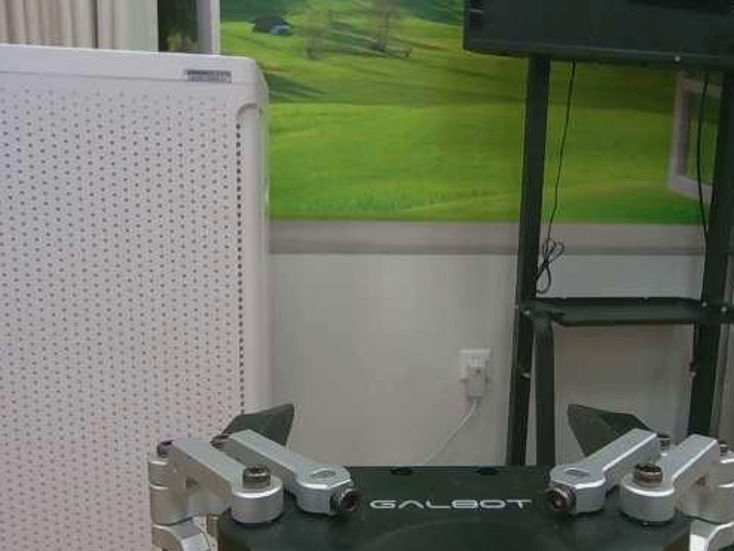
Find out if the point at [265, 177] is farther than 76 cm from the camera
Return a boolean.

True

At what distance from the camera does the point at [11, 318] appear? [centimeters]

95.1 cm.

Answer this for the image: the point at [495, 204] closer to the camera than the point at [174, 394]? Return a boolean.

False

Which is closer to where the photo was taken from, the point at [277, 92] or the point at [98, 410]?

The point at [98, 410].

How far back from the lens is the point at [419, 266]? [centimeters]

151.6 cm.

